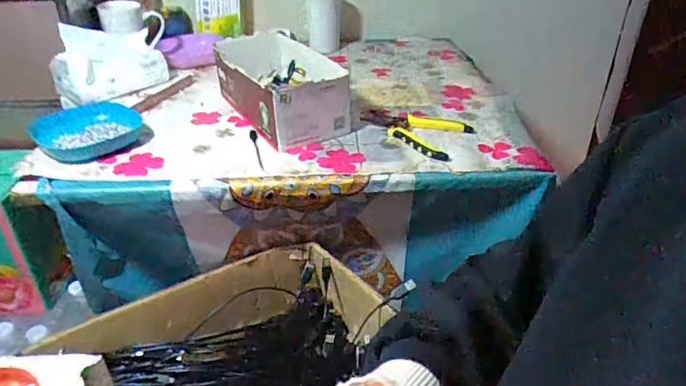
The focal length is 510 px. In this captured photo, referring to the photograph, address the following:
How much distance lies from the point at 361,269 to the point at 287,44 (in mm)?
380

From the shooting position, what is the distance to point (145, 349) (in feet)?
2.11

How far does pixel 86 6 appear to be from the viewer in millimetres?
920

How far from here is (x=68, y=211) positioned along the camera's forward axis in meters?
0.67

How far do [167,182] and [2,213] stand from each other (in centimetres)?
30.0

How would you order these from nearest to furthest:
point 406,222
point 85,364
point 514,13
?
1. point 85,364
2. point 406,222
3. point 514,13

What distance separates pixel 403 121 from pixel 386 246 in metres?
0.20

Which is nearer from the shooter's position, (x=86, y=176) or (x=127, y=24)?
(x=86, y=176)

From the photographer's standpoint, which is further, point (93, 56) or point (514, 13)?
point (514, 13)

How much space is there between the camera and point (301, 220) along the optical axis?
0.73 metres

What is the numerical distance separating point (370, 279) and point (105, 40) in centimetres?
56.8

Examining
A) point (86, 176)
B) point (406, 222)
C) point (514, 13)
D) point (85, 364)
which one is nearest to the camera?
point (85, 364)

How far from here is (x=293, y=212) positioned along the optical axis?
28.01 inches

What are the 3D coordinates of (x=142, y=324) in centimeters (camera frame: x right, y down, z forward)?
(-27.8, 18.3, 72.1)

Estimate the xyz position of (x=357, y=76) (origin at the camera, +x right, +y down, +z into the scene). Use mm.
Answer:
(30, -231, 1007)

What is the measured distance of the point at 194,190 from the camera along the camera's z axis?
670 millimetres

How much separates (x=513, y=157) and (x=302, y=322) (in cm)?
38.9

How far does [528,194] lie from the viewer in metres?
0.73

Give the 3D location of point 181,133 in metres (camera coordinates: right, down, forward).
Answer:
(-0.243, -0.090, 0.778)

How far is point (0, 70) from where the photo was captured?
2.694 feet

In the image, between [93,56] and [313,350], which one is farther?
[93,56]

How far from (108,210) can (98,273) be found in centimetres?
13.2

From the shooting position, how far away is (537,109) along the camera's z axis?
1307 millimetres
